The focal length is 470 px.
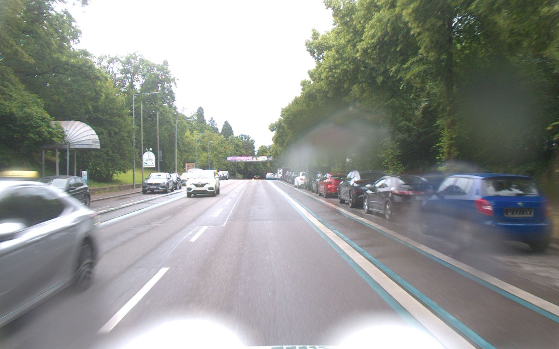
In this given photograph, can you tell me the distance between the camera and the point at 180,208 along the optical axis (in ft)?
64.8

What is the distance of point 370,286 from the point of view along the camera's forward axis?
6.49 meters

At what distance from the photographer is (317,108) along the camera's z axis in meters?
39.5

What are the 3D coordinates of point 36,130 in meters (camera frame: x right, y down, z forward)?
(-13.25, -2.11, 25.16)

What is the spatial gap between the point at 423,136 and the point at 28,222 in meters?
36.7

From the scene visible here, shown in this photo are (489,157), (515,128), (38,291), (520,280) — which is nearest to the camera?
(38,291)

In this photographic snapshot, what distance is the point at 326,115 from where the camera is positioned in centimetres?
3997

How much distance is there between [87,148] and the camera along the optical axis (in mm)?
30738

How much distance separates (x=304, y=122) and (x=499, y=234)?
39.9 m

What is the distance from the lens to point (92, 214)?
651cm

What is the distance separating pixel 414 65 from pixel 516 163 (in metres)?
10.3

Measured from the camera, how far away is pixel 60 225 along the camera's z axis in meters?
5.52

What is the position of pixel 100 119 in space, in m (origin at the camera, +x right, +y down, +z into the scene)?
(-14.88, -3.98, 37.96)

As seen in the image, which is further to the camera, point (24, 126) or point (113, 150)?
point (113, 150)

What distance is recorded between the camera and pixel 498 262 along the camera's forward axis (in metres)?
8.11

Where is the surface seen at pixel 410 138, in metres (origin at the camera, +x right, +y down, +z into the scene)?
(10.23, -2.60, 37.94)

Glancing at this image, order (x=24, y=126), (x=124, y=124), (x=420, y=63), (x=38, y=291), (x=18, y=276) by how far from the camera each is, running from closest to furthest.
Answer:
(x=18, y=276), (x=38, y=291), (x=420, y=63), (x=24, y=126), (x=124, y=124)

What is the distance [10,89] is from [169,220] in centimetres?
1675

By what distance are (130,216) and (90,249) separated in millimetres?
11175

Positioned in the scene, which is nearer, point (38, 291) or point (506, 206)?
point (38, 291)

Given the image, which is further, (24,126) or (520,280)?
(24,126)

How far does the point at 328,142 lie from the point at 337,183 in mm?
22643

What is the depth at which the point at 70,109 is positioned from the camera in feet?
108
